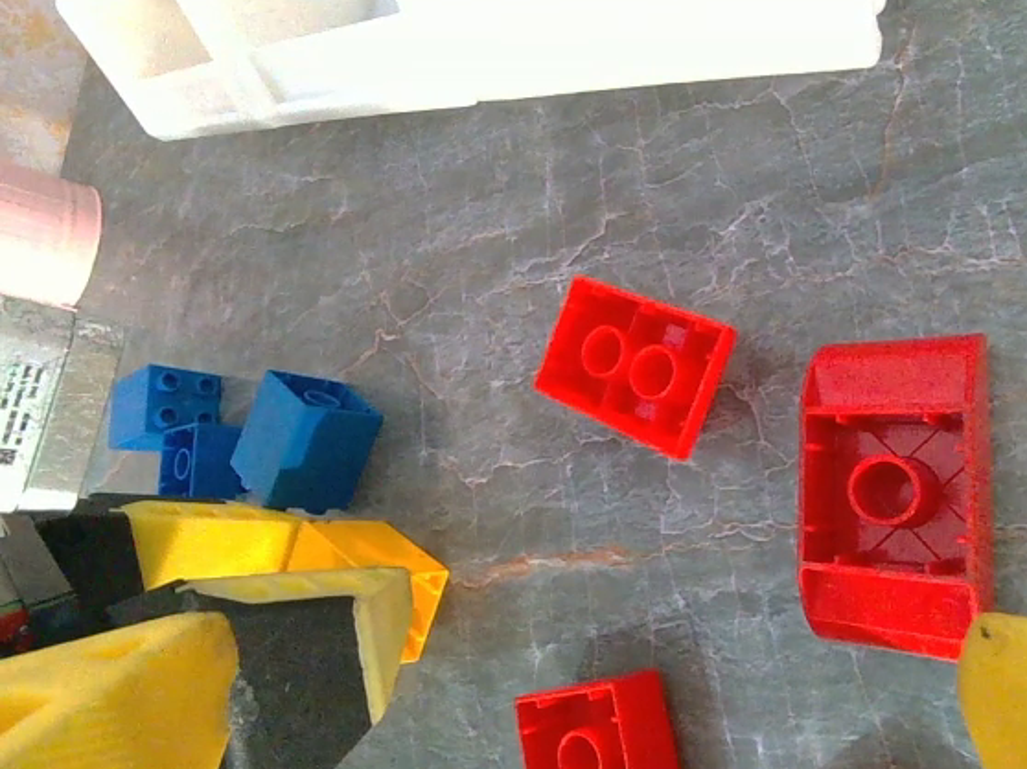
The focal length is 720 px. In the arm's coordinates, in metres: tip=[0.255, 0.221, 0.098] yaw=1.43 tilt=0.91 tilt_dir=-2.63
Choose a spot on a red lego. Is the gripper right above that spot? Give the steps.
Red lego: pixel (893, 505)
Spot straight below the gripper: (794, 614)
Error right in the picture ≈ 0.020 m
Error up in the picture ≈ 0.020 m
Picture right, in the arm's axes = (cos(yaw), sin(yaw)) = (cos(1.43), sin(1.43)) = (0.140, 0.990)
Picture up, in the arm's axes = (-sin(yaw), cos(yaw)) = (-0.990, 0.140)
Move = error right × picture right + error up × picture up = 0.020 × (0.140, 0.990) + 0.020 × (-0.990, 0.140) = (-0.017, 0.023) m
Target = tip + move = (0.255, 0.221) + (-0.017, 0.023) = (0.238, 0.244) m
Distance to move = √((-0.017)² + 0.023²) = 0.029 m
Lined up (within 0.02 m)? 0.029 ≥ 0.02, so no
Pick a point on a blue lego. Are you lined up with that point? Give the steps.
Blue lego: pixel (308, 435)
Spot straight below the gripper: (794, 614)
Error right in the picture ≈ -0.162 m
Error up in the picture ≈ 0.049 m
Picture right, in the arm's axes = (cos(yaw), sin(yaw)) = (cos(1.43), sin(1.43)) = (0.140, 0.990)
Picture up, in the arm's axes = (-sin(yaw), cos(yaw)) = (-0.990, 0.140)
Move = error right × picture right + error up × picture up = -0.162 × (0.140, 0.990) + 0.049 × (-0.990, 0.140) = (-0.071, -0.154) m
Target = tip + move = (0.255, 0.221) + (-0.071, -0.154) = (0.184, 0.067) m
Distance to move = √((-0.071)² + (-0.154)²) = 0.170 m
Lined up (within 0.02 m)? 0.170 ≥ 0.02, so no
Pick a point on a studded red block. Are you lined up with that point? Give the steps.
Studded red block: pixel (599, 742)
Spot straight below the gripper: (794, 614)
Error right in the picture ≈ -0.047 m
Error up in the picture ≈ -0.031 m
Picture right, in the arm's axes = (cos(yaw), sin(yaw)) = (cos(1.43), sin(1.43)) = (0.140, 0.990)
Picture up, in the arm's axes = (-sin(yaw), cos(yaw)) = (-0.990, 0.140)
Move = error right × picture right + error up × picture up = -0.047 × (0.140, 0.990) + (-0.031) × (-0.990, 0.140) = (0.024, -0.051) m
Target = tip + move = (0.255, 0.221) + (0.024, -0.051) = (0.279, 0.170) m
Distance to move = √(0.024² + (-0.051)²) = 0.056 m
Lined up (within 0.02 m)? 0.056 ≥ 0.02, so no
